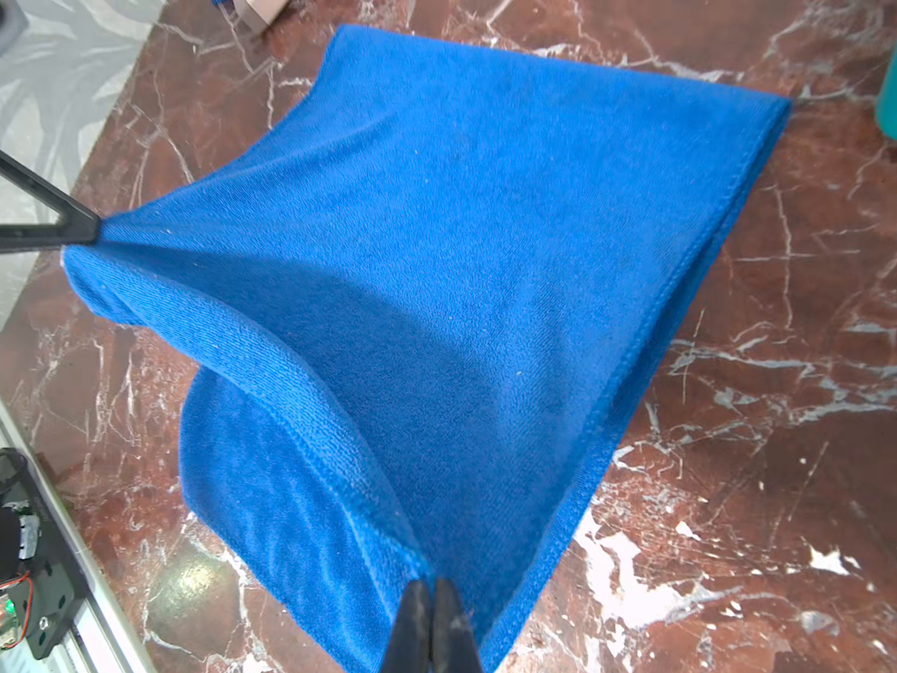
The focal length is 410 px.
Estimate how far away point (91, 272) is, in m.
0.22
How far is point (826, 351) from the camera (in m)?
0.18
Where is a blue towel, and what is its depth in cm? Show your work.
Pixel: (421, 285)
Edge pixels: (178, 190), (628, 422)
Size in pixels = sqrt((628 - 178)**2 + (422 - 190)**2) = 506 px
True size ~ 29.2 cm
Depth = focal length * true size / size in pixels = 410 * 29.2 / 506 = 23.7 cm
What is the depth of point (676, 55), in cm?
22.5
